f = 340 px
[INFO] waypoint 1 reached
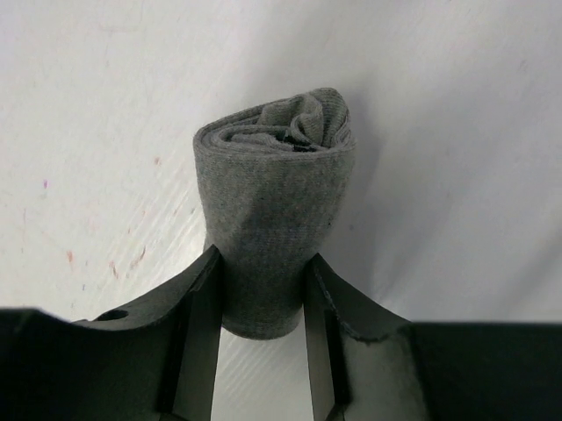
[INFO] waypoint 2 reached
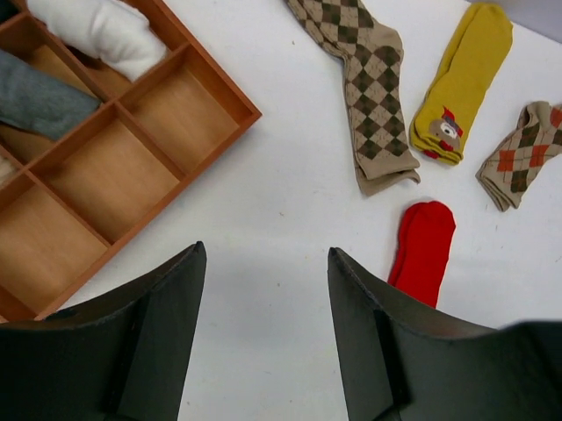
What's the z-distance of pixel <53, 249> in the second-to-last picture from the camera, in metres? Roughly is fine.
0.19 meters
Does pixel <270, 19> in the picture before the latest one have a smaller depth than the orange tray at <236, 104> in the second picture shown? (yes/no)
Yes
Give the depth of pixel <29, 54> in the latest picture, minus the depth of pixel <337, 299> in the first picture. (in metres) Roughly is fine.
0.20 meters
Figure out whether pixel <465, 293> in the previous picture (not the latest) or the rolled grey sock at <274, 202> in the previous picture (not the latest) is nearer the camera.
The rolled grey sock at <274, 202> in the previous picture (not the latest)
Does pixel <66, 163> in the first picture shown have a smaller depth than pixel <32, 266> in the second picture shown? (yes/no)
Yes
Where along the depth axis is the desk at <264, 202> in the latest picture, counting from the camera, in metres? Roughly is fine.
0.37 meters
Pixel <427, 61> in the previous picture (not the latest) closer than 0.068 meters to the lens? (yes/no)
No
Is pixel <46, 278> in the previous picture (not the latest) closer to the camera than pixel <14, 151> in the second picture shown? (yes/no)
Yes
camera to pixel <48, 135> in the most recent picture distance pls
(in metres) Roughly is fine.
0.27 meters
